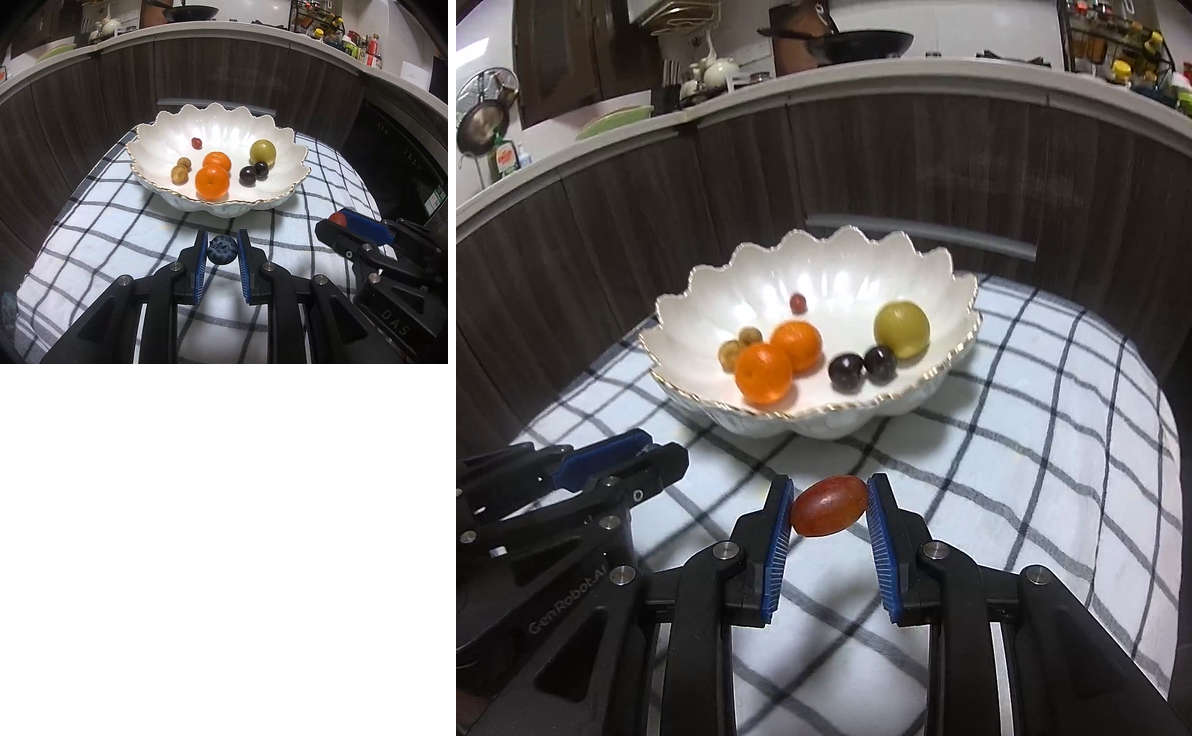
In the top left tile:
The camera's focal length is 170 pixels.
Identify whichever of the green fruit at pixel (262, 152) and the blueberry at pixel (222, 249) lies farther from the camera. the green fruit
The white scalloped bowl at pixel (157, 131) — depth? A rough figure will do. 0.29 m
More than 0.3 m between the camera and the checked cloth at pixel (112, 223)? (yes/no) no
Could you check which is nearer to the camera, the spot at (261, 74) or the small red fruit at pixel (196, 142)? the small red fruit at pixel (196, 142)
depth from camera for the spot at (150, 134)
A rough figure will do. 0.28 m
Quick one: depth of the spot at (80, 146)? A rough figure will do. 0.66 m
